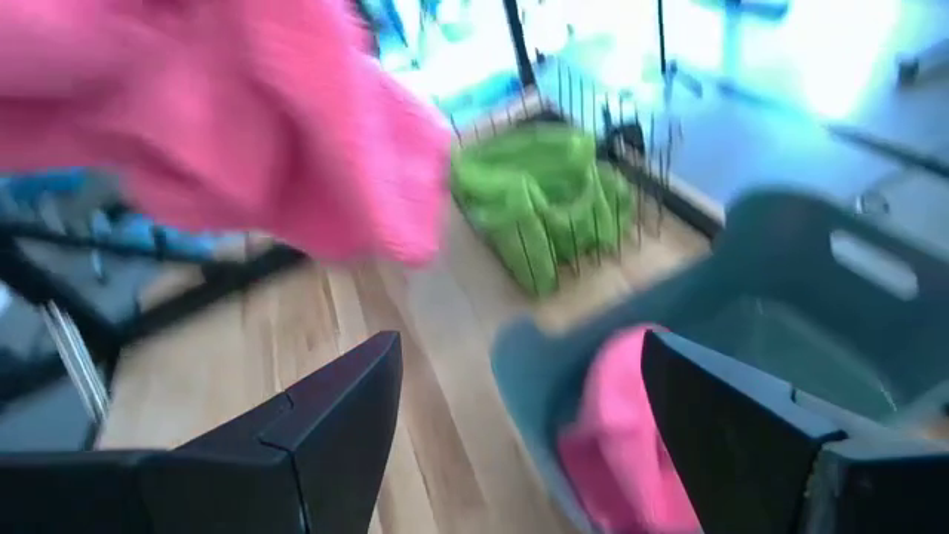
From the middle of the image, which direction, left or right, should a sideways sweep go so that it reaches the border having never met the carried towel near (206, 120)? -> Right
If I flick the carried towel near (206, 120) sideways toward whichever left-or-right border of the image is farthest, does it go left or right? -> Right
